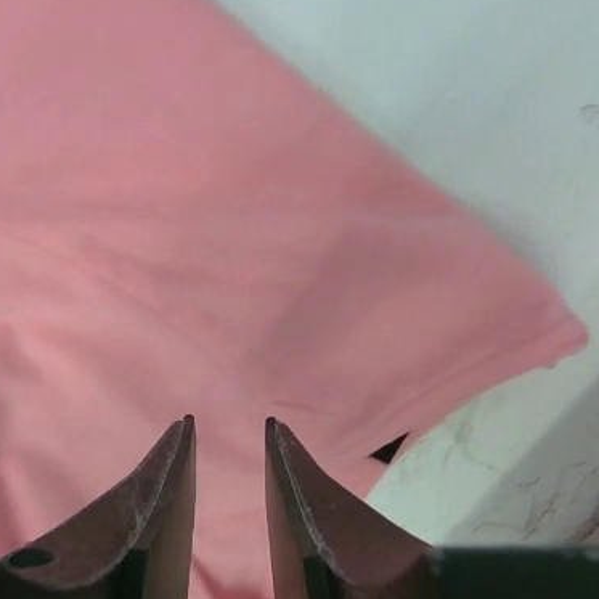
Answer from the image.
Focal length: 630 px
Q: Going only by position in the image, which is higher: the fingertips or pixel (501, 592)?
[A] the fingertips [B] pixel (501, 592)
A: [A] the fingertips
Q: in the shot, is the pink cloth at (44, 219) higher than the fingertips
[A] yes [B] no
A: [A] yes
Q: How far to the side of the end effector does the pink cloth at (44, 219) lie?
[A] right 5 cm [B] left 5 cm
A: [B] left 5 cm
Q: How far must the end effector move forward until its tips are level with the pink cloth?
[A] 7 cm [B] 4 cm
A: [A] 7 cm
